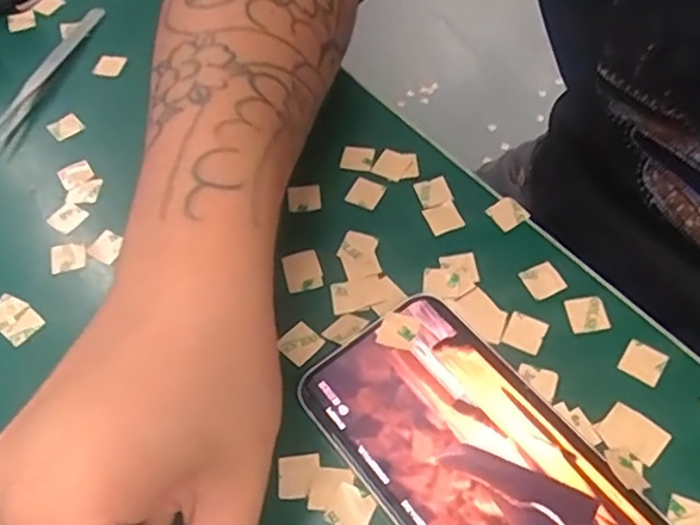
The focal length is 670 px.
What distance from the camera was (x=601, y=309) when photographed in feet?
0.897

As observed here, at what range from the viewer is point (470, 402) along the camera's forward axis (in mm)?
249

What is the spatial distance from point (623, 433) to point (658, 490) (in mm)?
22

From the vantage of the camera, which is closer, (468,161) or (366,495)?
(366,495)

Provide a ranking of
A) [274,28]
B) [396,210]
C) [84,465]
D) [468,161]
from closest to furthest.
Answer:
[84,465], [274,28], [396,210], [468,161]

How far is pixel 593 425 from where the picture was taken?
24.7 cm

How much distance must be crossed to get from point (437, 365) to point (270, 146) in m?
0.105

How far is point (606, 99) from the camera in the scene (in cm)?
27.9

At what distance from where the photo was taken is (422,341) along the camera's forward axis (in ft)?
0.867

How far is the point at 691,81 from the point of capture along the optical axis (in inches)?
9.01

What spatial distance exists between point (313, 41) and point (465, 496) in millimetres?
198

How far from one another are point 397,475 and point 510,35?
140.1 centimetres

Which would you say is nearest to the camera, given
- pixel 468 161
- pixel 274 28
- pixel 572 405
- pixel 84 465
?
pixel 84 465

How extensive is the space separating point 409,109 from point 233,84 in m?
1.190

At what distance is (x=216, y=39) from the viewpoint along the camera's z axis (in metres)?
0.270

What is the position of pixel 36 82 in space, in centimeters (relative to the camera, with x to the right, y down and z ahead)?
(-17.0, -9.7, 37.1)

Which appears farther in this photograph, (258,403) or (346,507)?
(346,507)

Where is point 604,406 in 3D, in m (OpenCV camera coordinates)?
(0.097, 0.055, 0.251)

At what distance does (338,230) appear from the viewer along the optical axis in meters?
0.308

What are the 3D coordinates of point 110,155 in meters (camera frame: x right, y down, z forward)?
(-0.123, -0.055, 0.351)

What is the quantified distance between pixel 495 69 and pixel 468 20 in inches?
4.77

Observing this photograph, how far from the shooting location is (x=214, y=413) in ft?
0.612

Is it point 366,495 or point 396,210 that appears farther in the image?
point 396,210
